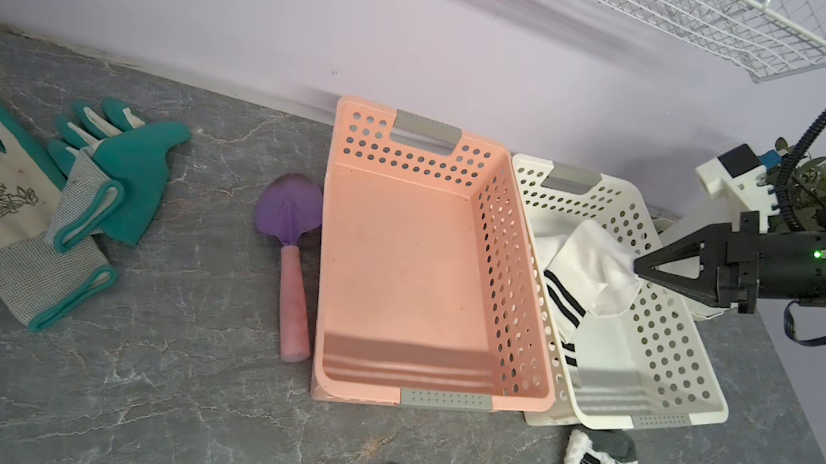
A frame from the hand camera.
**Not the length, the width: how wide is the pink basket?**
220 millimeters.

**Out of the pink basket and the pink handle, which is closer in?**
The pink handle.

